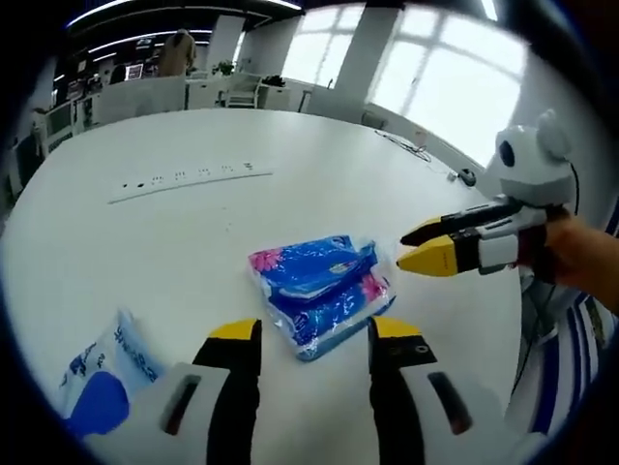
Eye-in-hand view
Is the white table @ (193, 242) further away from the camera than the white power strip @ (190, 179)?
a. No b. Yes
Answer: a. No
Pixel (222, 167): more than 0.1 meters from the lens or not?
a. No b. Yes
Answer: b. Yes
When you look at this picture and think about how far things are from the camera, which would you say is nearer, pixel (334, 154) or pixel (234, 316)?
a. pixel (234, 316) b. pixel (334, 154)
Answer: a. pixel (234, 316)
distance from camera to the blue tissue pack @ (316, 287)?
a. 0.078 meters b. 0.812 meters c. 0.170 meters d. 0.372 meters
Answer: c. 0.170 meters
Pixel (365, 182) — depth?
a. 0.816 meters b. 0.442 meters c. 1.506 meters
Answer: b. 0.442 meters
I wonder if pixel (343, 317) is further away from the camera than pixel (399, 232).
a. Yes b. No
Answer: b. No
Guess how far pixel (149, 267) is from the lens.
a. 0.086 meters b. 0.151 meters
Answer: b. 0.151 meters
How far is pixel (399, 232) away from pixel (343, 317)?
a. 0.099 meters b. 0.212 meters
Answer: b. 0.212 meters
